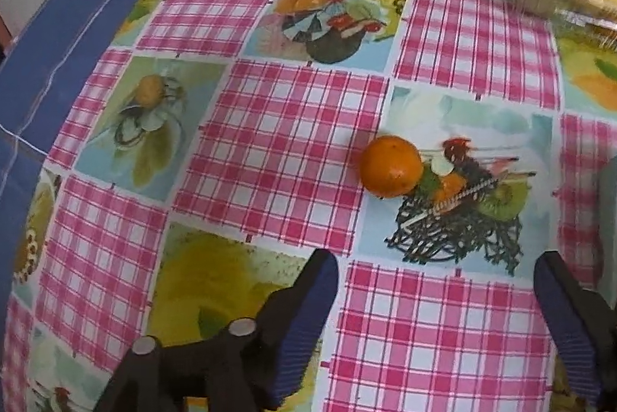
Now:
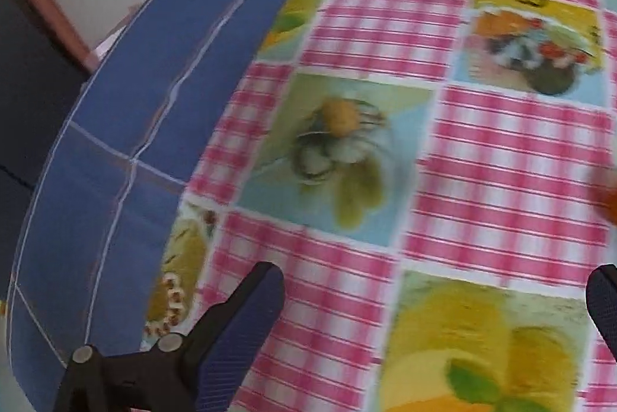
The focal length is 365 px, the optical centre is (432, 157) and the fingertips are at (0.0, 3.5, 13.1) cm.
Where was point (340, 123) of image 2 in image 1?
[144, 96]
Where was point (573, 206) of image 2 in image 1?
[326, 169]
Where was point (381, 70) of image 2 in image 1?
[191, 50]
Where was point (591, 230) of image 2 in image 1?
[341, 192]
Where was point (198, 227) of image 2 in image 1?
[49, 190]
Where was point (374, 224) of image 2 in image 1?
[158, 182]
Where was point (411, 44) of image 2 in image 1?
[220, 25]
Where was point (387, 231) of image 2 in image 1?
[166, 188]
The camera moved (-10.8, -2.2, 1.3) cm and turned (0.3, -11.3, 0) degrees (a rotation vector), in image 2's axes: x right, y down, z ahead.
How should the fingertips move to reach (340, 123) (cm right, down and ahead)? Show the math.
In image 1: (144, 96)
Lens distortion: too large to triangulate
Estimated depth ~ 22.6 cm
Right of the camera = (x - centre x) * depth / focal length = (340 - 432) * 22.6 / 365 = -5.7 cm
Down from the camera = (y - centre y) * depth / focal length = (123 - 157) * 22.6 / 365 = -2.1 cm
From the fingertips = (right, down, depth) - fingertips = (-5.7, -2.1, 22.6) - (0.0, 3.5, 13.1) = (-5.7, -5.6, 9.5) cm
If I closed now, would that point be between the fingertips? no
